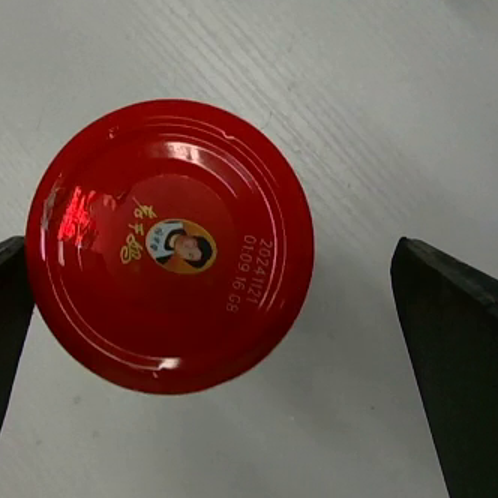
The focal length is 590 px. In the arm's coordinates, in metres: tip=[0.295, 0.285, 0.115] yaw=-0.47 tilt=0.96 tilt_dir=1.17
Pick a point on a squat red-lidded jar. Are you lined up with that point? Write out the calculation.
Squat red-lidded jar: pixel (171, 228)
Going straight down, the gripper lands at: (211, 249)
Gap right in the picture ≈ -0.005 m
Gap up in the picture ≈ 0.005 m
Picture right, in the arm's axes = (cos(yaw), sin(yaw)) = (cos(-0.47), sin(-0.47)) = (0.892, -0.453)
Picture up, in the arm's axes = (-sin(yaw), cos(yaw)) = (0.453, 0.892)
Move = gap right × picture right + gap up × picture up = -0.005 × (0.892, -0.453) + 0.005 × (0.453, 0.892) = (-0.002, 0.007) m
Target = tip + move = (0.295, 0.285) + (-0.002, 0.007) = (0.293, 0.292) m
Distance to move = √((-0.002)² + 0.007²) = 0.007 m
Lined up (within 0.02 m)? 0.007 < 0.02, so yes
